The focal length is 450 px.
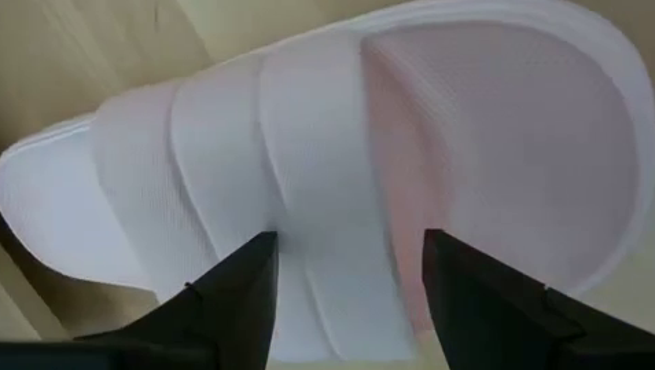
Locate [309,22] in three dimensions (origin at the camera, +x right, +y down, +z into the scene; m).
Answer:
(-0.006, -0.051, 0.138)

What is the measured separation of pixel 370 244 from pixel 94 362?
3.11 inches

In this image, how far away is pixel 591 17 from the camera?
9.9 cm

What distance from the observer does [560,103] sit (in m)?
0.102

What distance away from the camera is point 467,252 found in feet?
0.302

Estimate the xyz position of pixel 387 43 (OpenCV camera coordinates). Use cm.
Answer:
(1.4, -3.4, 10.6)

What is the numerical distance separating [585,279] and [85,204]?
18.2cm

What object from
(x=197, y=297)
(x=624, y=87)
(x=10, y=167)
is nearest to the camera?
(x=197, y=297)

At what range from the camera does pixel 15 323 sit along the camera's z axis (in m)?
0.239

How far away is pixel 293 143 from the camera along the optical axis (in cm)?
9.8

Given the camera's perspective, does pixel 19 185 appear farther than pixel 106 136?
Yes

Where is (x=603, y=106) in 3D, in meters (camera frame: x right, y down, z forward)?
(0.060, -0.017, 0.099)

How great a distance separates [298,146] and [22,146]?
0.491 ft

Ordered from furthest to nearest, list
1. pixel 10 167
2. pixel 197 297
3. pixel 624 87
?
pixel 10 167 → pixel 624 87 → pixel 197 297

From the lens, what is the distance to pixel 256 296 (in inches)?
3.11

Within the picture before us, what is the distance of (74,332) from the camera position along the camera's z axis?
0.286 m

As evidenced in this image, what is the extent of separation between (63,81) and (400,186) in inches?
6.89

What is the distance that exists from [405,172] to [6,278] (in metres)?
0.228

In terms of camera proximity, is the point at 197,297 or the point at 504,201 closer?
the point at 197,297

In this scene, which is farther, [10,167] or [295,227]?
[10,167]

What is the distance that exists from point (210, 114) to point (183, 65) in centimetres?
7.6

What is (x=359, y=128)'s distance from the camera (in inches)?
3.71

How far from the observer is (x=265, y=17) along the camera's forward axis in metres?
0.143
